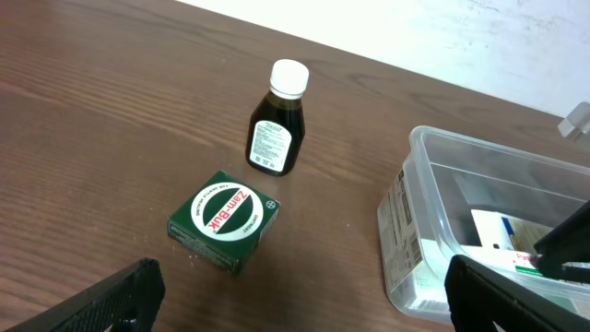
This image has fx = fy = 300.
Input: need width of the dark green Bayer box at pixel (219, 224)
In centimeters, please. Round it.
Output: The dark green Bayer box at pixel (219, 224): about 6 centimeters.
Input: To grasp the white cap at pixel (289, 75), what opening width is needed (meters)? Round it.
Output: About 0.03 meters across.
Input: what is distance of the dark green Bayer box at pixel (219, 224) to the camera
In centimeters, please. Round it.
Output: Roughly 23 centimeters from the viewpoint.
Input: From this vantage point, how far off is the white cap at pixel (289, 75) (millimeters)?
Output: Close to 241 millimeters.
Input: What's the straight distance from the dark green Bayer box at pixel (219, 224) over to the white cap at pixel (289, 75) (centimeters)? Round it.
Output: It comes to 13 centimeters.
